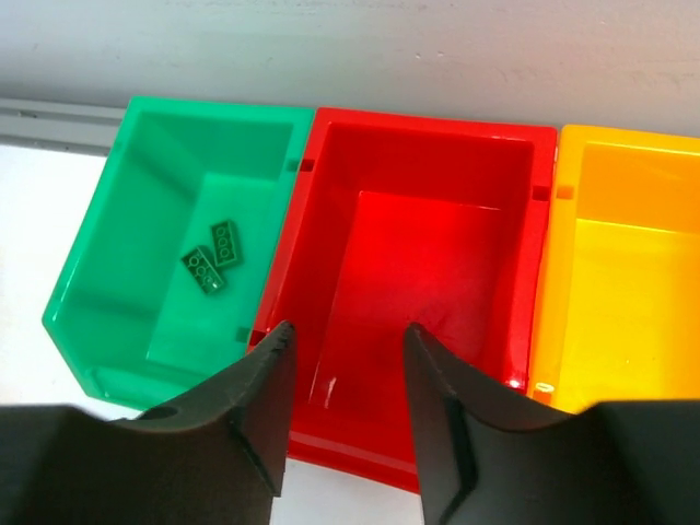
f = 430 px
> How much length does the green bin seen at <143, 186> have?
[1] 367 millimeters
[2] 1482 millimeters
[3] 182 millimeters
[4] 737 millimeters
[3] 182 millimeters
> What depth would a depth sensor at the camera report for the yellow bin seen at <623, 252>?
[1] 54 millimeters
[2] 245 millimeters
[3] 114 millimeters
[2] 245 millimeters
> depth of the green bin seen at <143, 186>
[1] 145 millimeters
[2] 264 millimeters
[2] 264 millimeters
